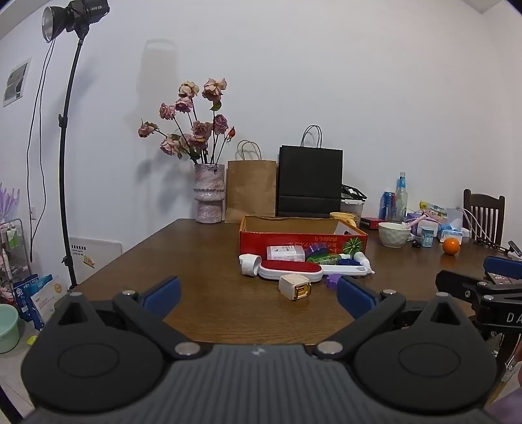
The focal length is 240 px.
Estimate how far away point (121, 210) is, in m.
1.086
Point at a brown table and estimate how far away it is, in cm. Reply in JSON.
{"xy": [202, 260], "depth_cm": 57.1}
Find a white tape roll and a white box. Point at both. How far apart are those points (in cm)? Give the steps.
White tape roll: at (250, 263), depth ≈ 48.1 cm
White box: at (285, 252), depth ≈ 53.2 cm
Difference across the image ≈ 7.7 cm
Depth difference = 53.2 − 48.1 = 5.1 cm
Straight-line distance = √(difference across the image² + depth difference²) = √(7.7² + 5.1²) = 9.2 cm
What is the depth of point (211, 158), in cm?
102.6
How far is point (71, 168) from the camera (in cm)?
104.3
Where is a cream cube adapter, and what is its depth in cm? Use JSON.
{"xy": [294, 286], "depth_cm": 39.7}
